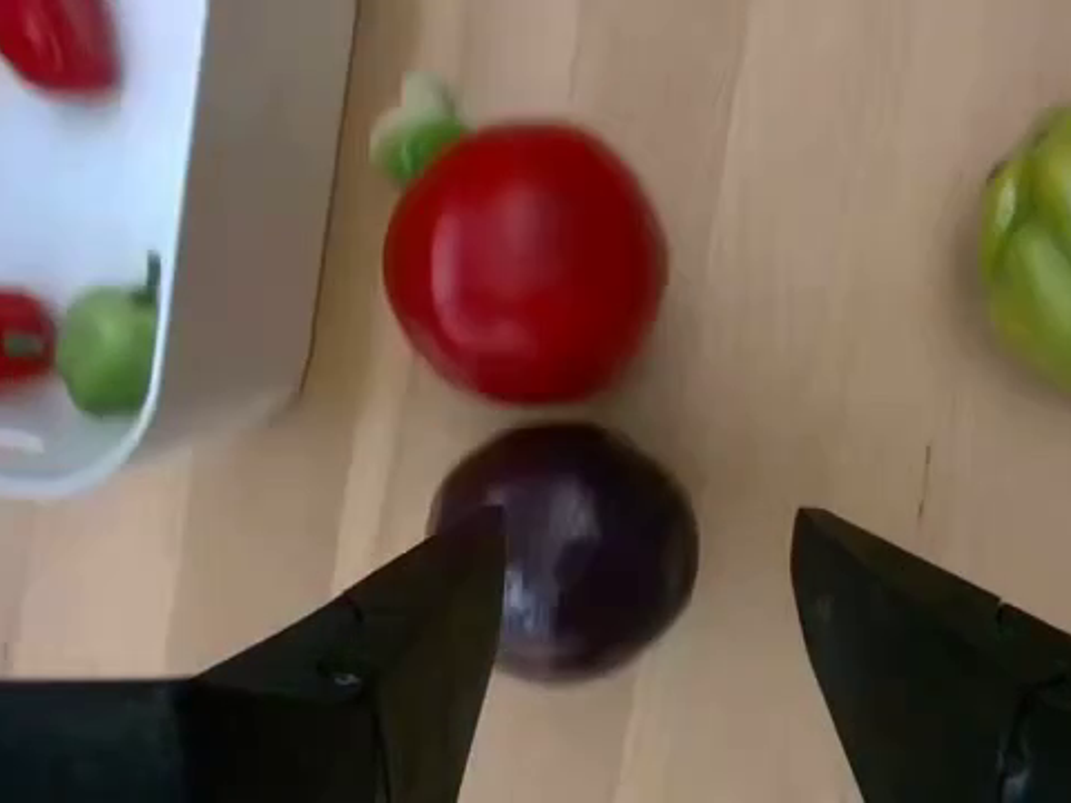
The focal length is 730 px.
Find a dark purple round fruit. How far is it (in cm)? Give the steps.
Position in the image: (583, 547)
Opposite edges: (516, 428), (630, 660)
Size in the image = √((630 − 516)² + (660 − 428)²) = 258 px
True size ≈ 6.3 cm
Depth = focal length × true size / size in the image = 730 × 6.3 / 258 = 17.8 cm
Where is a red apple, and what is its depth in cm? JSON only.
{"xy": [520, 264], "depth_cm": 15.4}
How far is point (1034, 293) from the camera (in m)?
0.17
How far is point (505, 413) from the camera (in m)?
0.21
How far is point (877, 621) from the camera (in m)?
0.08
